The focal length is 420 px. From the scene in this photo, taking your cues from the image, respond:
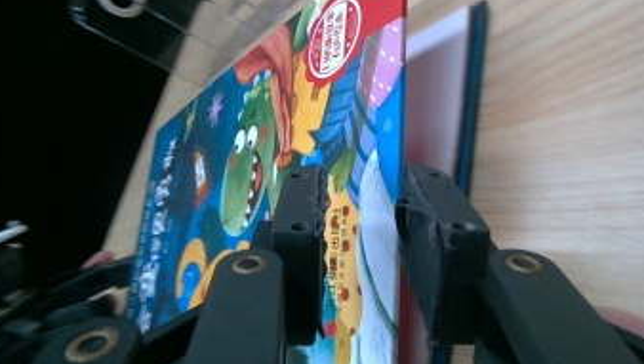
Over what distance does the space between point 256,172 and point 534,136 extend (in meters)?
0.114

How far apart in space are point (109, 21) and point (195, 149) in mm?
286

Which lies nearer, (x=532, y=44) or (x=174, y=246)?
(x=532, y=44)

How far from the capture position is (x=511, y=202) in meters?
0.120

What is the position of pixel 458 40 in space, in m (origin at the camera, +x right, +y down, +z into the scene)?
(0.054, -0.056, 0.162)

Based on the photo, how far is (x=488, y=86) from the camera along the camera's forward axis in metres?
0.143

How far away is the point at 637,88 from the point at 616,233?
0.127ft

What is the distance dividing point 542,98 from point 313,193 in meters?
0.083

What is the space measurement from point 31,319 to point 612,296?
34.0 centimetres

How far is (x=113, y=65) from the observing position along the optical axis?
1356 millimetres

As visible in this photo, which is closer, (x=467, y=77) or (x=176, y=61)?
(x=467, y=77)

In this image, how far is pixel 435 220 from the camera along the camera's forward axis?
7.5 cm

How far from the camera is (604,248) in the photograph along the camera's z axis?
3.83 inches

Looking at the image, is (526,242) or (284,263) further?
(526,242)

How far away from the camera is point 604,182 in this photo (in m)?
0.102

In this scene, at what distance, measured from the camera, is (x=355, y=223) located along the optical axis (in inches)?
4.24

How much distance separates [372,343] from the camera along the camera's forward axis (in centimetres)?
9.1

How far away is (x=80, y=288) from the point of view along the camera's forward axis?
33.3 cm

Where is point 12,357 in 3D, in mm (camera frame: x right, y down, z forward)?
(-192, 109, 260)

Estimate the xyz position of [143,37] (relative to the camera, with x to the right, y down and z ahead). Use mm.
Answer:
(-200, -163, 462)

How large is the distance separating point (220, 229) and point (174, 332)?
0.463 ft

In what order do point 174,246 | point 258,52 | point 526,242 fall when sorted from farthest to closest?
point 174,246
point 258,52
point 526,242

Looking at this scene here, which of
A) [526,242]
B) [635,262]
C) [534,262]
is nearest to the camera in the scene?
[534,262]
